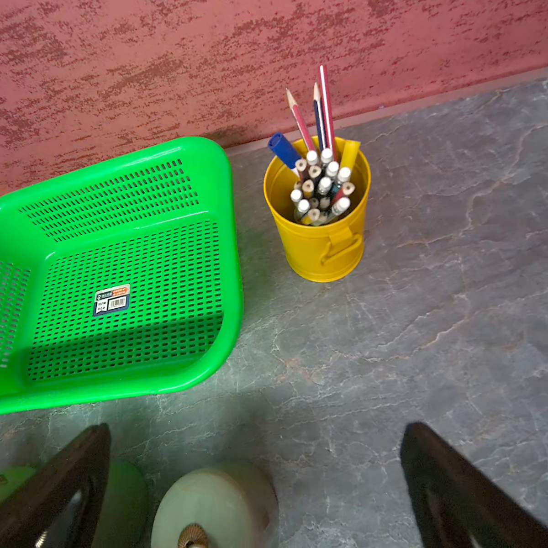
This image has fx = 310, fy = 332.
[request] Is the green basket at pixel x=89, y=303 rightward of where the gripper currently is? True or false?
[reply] false
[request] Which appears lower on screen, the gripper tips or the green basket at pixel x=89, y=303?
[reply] the gripper tips
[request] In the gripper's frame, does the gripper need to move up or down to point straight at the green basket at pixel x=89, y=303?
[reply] down
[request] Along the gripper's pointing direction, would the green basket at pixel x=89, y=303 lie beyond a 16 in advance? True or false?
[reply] false
